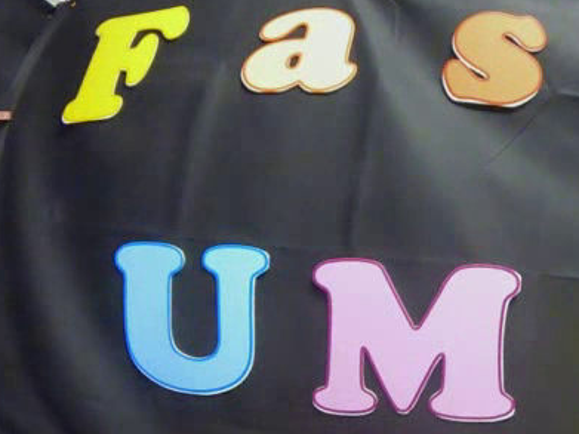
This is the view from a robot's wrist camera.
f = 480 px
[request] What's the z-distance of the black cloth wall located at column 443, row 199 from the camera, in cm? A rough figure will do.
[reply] It's roughly 85 centimeters from the lens.
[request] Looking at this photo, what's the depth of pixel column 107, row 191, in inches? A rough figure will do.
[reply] 42 inches, roughly.
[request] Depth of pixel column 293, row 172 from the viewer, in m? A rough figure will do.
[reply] 0.95 meters, roughly.
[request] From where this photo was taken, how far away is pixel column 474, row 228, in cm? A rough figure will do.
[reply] 82 centimeters, roughly.
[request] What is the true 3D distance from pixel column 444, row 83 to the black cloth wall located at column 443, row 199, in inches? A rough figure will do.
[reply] My estimate is 11 inches.
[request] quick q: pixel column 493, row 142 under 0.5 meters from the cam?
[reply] No
